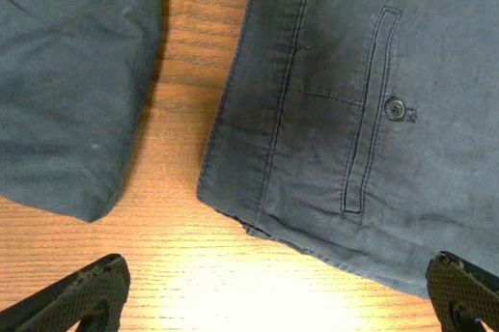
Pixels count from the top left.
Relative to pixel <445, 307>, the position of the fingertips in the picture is higher.
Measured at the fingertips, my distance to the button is 150 mm.
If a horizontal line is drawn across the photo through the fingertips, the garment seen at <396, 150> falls above it.
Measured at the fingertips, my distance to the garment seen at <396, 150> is 138 mm.
